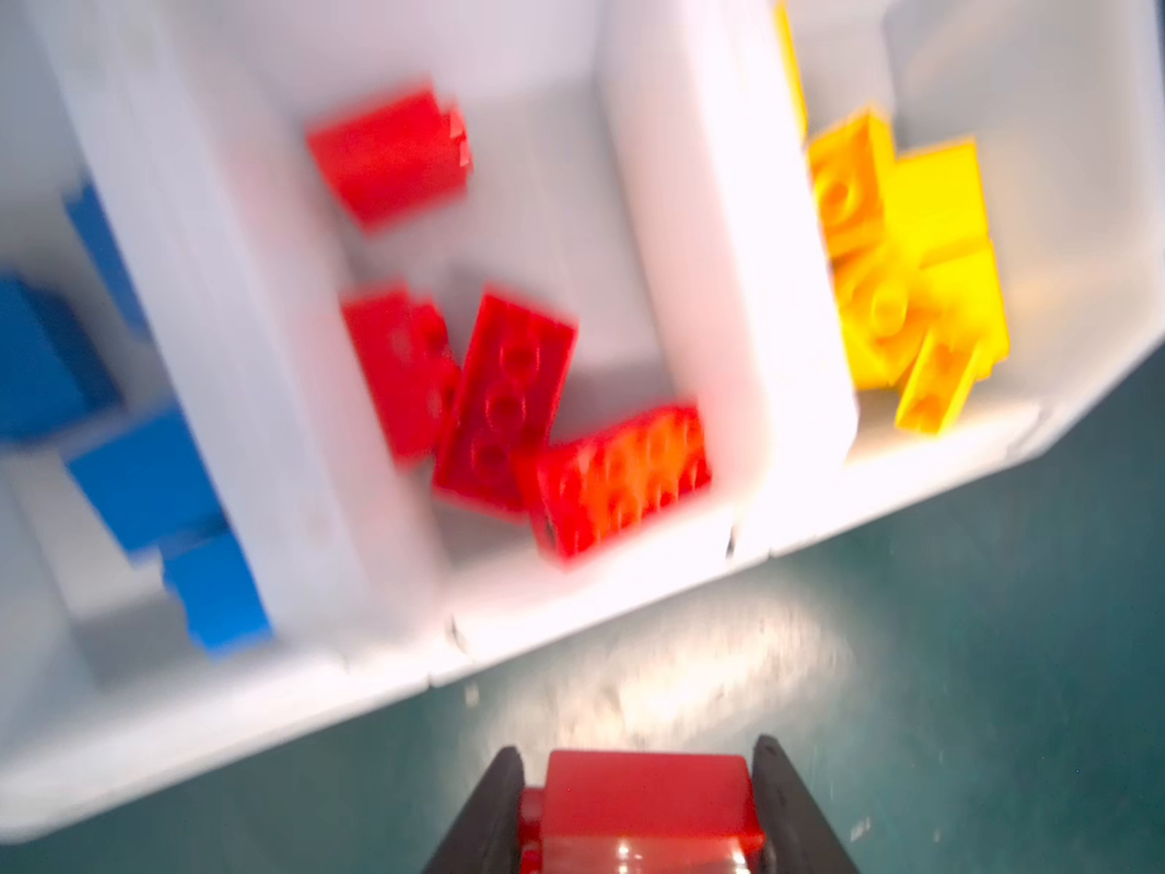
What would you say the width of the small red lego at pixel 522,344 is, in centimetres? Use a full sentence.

In reality, the small red lego at pixel 522,344 is 3cm wide.

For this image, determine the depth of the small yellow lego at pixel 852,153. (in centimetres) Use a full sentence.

Along the camera's viewing axis, the small yellow lego at pixel 852,153 is 15cm out.

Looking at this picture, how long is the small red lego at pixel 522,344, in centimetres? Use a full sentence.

In real life, the small red lego at pixel 522,344 is about 6cm long.

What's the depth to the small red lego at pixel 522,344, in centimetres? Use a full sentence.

The distance from the camera to the small red lego at pixel 522,344 is 16cm.

